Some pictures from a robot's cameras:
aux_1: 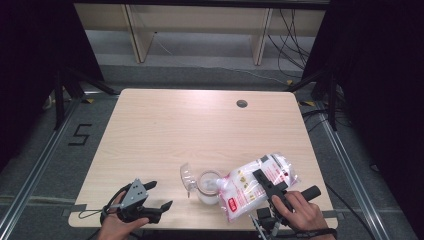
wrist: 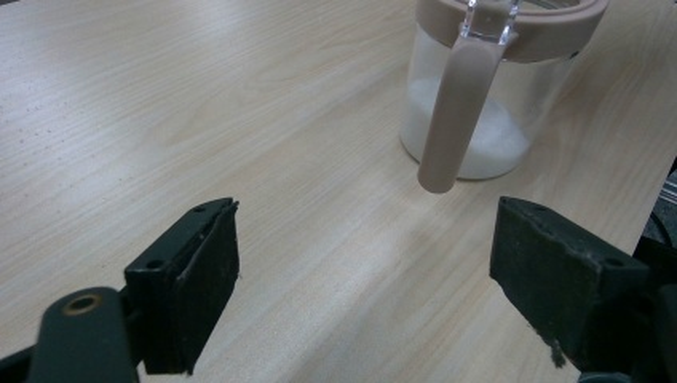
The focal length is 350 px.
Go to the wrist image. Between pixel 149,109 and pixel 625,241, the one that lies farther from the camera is pixel 149,109.
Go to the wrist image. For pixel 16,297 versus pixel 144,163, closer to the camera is pixel 16,297.
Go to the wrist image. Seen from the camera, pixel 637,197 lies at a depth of 19.7 centimeters.
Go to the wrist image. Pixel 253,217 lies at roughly 18.9 centimeters from the camera.
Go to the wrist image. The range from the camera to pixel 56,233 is 18.1 centimeters.
